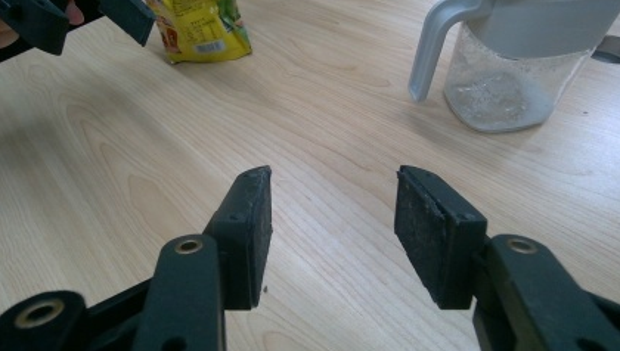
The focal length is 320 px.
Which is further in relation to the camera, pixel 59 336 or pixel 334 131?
pixel 334 131

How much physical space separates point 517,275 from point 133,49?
0.459m

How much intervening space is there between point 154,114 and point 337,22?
0.766ft

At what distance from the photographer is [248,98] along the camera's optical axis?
12.27 inches

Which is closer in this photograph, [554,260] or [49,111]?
[554,260]

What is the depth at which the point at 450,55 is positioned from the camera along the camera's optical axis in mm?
319

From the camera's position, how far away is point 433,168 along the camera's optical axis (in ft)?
0.779

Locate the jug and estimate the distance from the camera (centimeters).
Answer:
[514, 65], 20.8 centimeters

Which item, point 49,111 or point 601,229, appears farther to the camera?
point 49,111

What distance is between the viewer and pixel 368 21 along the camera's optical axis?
37.7 centimetres

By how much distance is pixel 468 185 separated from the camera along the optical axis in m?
0.226

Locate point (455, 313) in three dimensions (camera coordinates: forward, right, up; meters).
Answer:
(0.176, 0.080, -0.076)

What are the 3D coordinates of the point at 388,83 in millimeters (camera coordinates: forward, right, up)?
(303, 75, 87)

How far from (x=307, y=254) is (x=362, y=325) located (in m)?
0.053

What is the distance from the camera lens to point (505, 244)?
2.67 inches

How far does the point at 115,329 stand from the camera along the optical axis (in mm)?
61

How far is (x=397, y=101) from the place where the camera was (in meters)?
0.287

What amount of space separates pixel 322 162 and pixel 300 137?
0.113ft
